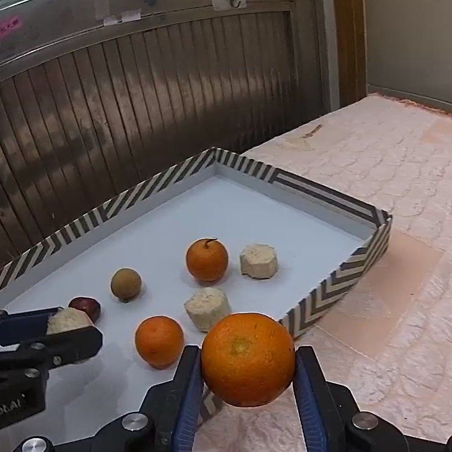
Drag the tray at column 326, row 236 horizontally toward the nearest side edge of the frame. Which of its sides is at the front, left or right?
Right.

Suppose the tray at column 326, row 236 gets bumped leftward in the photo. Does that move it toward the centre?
Yes.

